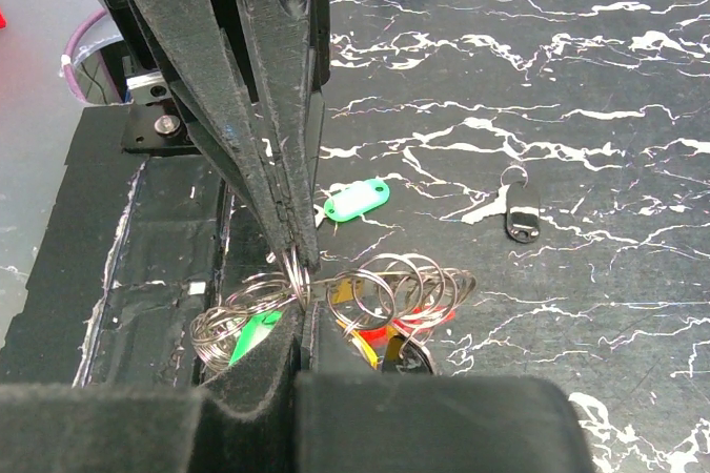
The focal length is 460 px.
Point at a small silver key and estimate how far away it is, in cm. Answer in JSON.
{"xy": [494, 209], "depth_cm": 30.9}
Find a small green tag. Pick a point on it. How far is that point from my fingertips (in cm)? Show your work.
Where the fingertips would meet: at (305, 311), depth ≈ 14.9 cm
Small green tag: at (364, 194), depth ≈ 31.7 cm
Forward = object depth - fingertip depth = 31.7 - 14.9 = 16.8 cm
Right of the fingertips ≈ 3.2 cm
Down from the fingertips ≈ -6.0 cm
Distance = √(forward² + right² + down²) = √(16.8² + 3.2² + (-6.0)²) = 18.1 cm
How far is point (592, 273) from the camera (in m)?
0.282
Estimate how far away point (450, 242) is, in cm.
29.7
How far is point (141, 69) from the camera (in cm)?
16.8
